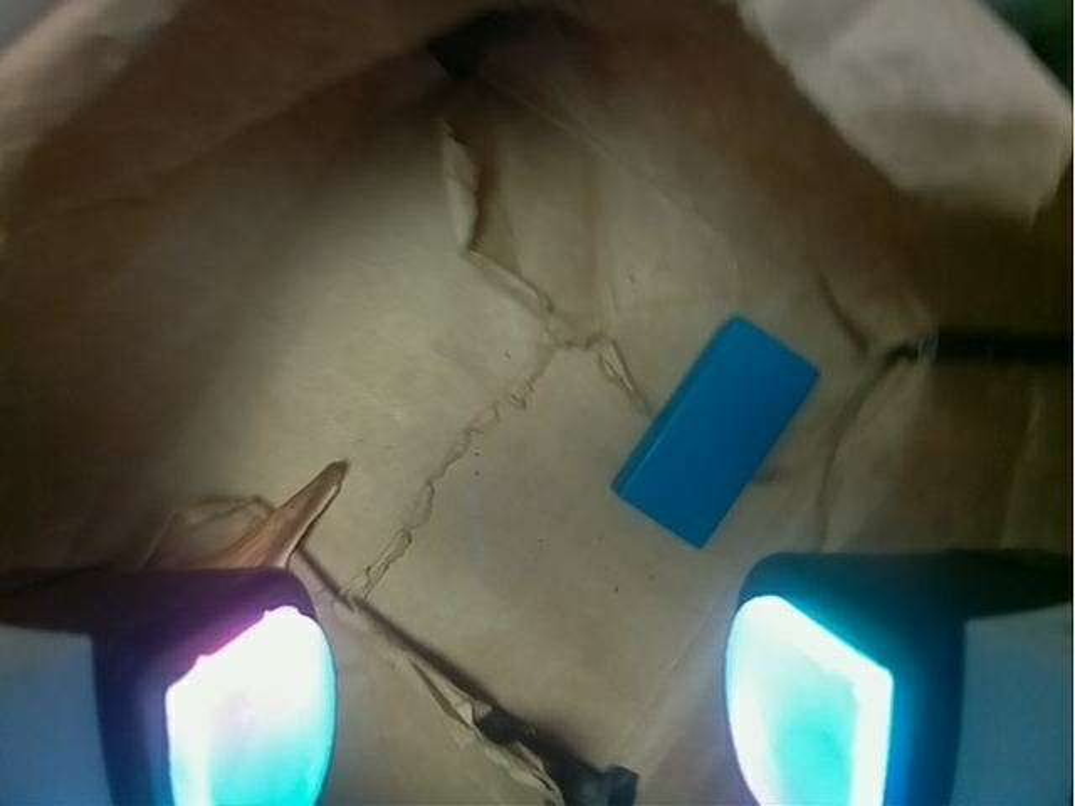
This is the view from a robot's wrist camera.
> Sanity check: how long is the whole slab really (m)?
0.060 m
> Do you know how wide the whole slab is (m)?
0.030 m
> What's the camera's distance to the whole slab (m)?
0.152 m
